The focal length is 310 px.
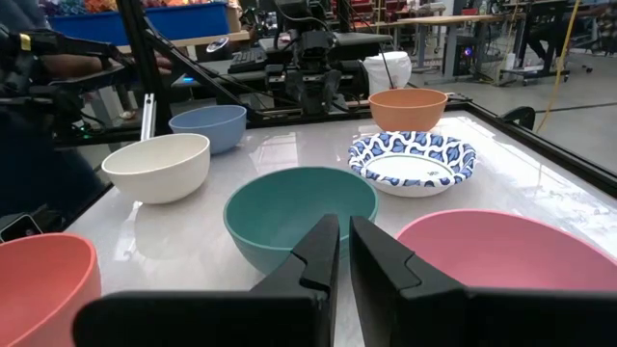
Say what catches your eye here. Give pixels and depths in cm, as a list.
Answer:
- green bowl (300, 214): 38.6 cm

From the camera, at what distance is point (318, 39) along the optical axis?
0.595 meters

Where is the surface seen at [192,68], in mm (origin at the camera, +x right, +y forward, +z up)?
(-275, 717, 249)

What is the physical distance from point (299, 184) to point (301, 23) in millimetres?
377

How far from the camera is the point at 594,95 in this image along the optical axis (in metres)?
3.798

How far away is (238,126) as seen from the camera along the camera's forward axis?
656mm

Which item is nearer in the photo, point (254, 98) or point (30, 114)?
point (30, 114)

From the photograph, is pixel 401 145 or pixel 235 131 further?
pixel 235 131

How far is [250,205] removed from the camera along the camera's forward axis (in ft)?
1.169

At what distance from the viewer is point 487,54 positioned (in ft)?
17.120

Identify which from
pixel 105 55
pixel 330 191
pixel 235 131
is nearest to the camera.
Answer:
pixel 330 191

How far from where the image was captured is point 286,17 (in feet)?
1.927

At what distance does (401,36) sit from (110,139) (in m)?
6.153

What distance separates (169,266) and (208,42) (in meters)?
2.294

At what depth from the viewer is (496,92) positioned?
432.7 centimetres

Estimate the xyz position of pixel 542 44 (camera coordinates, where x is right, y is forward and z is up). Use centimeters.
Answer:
(341.7, 460.3, 196.5)

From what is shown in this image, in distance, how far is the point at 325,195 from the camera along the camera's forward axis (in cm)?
38.3

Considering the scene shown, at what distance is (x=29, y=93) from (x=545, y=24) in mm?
5887
